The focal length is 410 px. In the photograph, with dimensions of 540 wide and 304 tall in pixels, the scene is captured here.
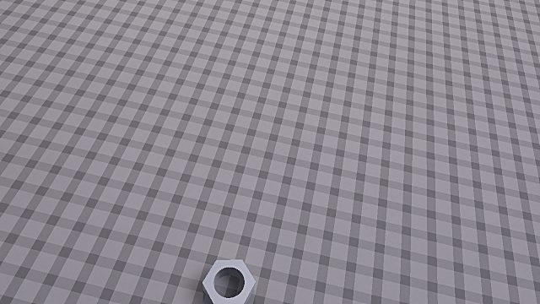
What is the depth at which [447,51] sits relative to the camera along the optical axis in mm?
288

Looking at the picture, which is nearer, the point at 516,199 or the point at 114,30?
the point at 516,199

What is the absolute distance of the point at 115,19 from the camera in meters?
0.28

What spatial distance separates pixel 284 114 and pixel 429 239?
0.10 m

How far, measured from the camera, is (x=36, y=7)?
10.85 inches

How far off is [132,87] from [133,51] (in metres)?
0.03

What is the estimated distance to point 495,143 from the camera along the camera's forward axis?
24.3cm

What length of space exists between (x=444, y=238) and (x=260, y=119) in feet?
0.38

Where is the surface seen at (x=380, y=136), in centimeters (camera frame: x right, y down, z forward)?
(6.4, -0.9, 23.8)

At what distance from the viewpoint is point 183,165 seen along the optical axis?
0.705 feet

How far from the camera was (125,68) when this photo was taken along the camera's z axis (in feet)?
0.82

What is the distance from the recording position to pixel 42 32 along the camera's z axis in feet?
0.86

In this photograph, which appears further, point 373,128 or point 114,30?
point 114,30

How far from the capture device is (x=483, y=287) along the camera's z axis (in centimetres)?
19.1

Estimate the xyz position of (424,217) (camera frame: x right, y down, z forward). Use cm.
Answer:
(7.9, 3.3, 21.0)

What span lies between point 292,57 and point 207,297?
0.16 meters

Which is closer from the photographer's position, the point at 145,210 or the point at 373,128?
the point at 145,210

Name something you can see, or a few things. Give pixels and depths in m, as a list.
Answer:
- nut (224, 270): 0.178 m
